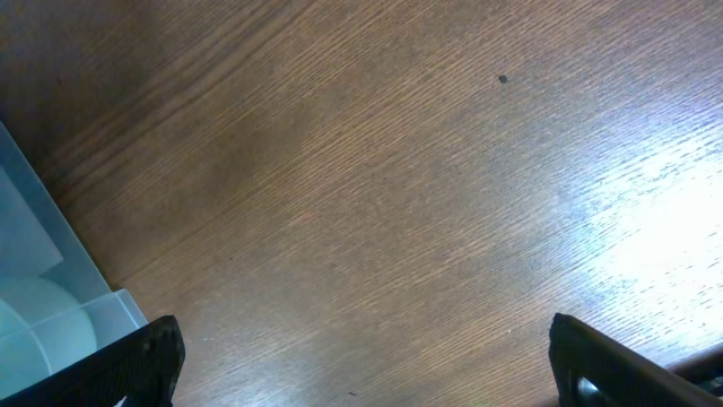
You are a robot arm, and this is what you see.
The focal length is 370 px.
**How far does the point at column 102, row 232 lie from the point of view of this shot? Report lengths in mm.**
271 millimetres

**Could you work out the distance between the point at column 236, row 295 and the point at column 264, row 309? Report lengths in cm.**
2.3 centimetres

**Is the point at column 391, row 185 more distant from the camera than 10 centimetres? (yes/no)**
yes

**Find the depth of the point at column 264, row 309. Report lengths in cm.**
26.3 centimetres

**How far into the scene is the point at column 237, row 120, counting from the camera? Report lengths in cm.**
24.0 centimetres

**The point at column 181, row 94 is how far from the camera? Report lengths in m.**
0.242 metres

